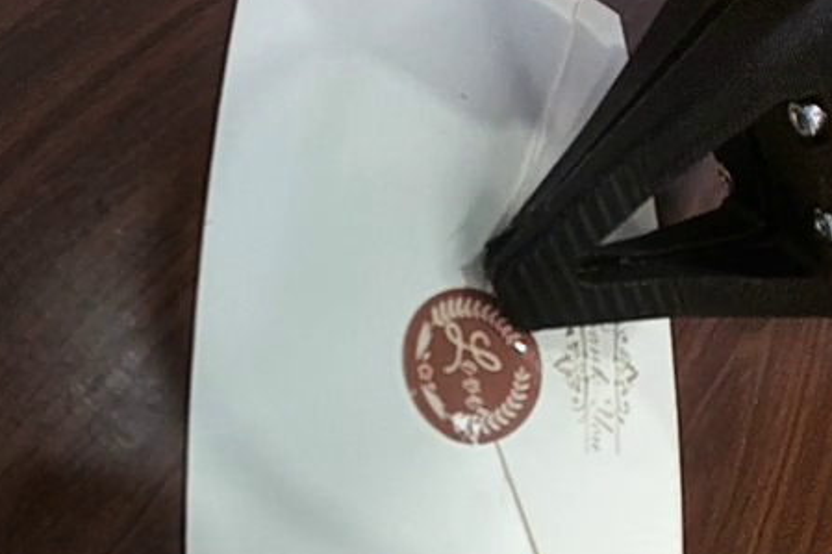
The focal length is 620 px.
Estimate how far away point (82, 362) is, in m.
0.089
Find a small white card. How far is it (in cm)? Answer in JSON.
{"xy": [412, 464], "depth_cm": 10.8}
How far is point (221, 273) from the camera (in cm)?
10.2
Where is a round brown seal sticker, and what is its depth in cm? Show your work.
Position in the image: (473, 369)
Edge pixels: (415, 317), (523, 421)
Apparent size = sqrt((523 - 415)^2 + (421 - 317)^2) = 150 px
True size: about 3.0 cm
Distance = focal length * true size / apparent size = 620 * 3.0 / 150 = 12.4 cm
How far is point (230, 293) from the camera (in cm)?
10.2
